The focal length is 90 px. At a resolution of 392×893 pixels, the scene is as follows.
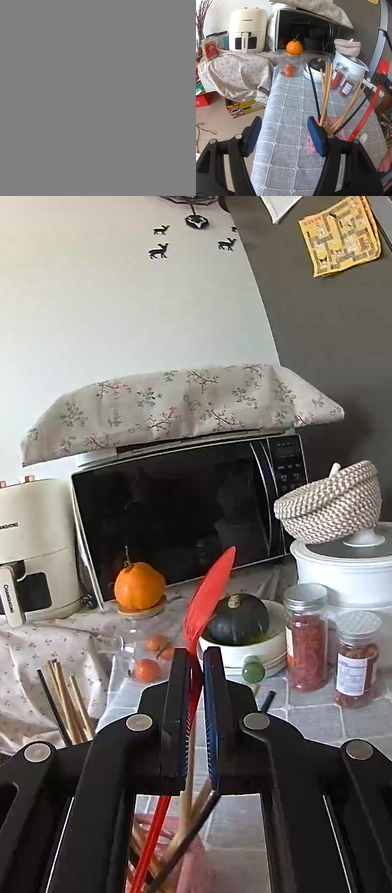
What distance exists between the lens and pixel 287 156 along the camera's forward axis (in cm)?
22.2

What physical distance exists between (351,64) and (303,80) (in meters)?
0.284

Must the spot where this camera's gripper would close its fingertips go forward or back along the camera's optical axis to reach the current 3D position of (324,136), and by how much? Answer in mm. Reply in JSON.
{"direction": "back", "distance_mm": 51}

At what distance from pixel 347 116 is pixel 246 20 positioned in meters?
0.683

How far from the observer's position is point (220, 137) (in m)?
0.448

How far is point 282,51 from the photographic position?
51.2 cm

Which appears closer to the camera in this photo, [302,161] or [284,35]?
[302,161]

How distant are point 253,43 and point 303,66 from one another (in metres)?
0.315

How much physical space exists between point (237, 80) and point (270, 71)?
0.211m

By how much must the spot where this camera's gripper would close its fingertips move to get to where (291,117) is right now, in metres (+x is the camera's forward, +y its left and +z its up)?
(0.188, -0.008, -0.037)

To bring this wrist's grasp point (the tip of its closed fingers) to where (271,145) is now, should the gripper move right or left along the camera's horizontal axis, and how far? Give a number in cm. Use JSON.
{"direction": "left", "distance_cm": 4.9}

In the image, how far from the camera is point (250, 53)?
0.444 metres

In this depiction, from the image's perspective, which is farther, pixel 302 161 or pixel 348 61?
pixel 348 61

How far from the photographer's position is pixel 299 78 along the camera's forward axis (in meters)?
0.498

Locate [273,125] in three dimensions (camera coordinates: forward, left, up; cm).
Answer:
(28.6, 6.6, -8.8)

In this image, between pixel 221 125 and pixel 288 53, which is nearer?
pixel 288 53

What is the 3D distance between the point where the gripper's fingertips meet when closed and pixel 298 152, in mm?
167

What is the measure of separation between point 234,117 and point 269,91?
0.331 metres

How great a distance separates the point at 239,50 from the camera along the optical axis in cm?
40.7

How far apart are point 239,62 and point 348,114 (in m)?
0.616

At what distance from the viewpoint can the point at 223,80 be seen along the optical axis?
0.425 metres

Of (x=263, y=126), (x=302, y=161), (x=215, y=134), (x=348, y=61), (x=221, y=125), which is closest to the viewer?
(x=302, y=161)

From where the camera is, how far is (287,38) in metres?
0.432

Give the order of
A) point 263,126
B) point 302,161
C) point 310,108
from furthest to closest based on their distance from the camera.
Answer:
1. point 310,108
2. point 263,126
3. point 302,161

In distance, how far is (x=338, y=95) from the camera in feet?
1.483

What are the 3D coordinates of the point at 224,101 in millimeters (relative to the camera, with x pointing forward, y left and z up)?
(658, 616, -36)

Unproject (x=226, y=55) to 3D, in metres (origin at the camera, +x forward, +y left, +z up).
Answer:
(0.395, 0.392, 0.251)
